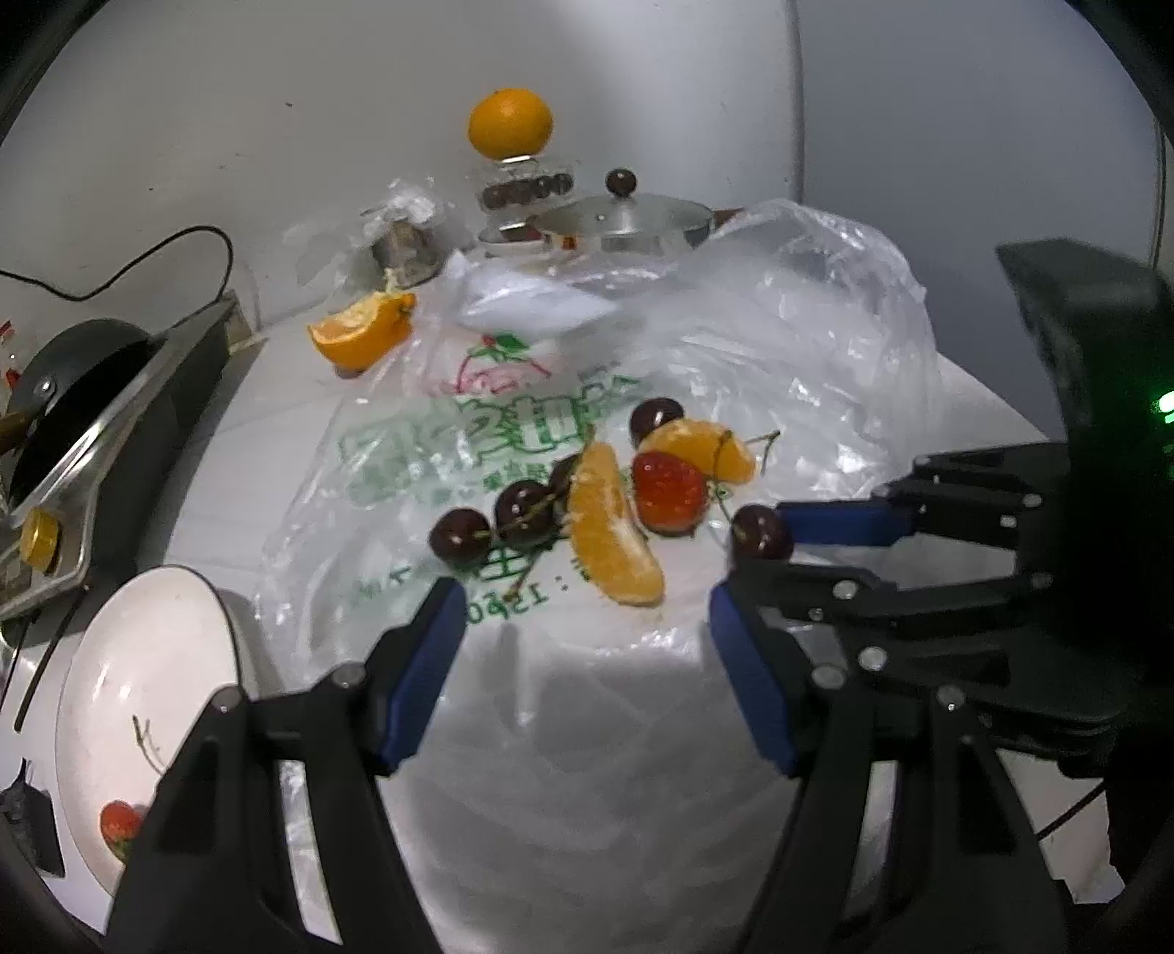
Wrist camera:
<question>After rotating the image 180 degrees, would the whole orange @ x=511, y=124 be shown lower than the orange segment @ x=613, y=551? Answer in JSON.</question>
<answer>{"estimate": "yes"}</answer>
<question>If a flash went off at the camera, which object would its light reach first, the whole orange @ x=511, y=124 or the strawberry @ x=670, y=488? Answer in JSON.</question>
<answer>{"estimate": "the strawberry"}</answer>
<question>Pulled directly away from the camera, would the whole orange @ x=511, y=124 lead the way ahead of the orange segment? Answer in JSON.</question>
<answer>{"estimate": "yes"}</answer>
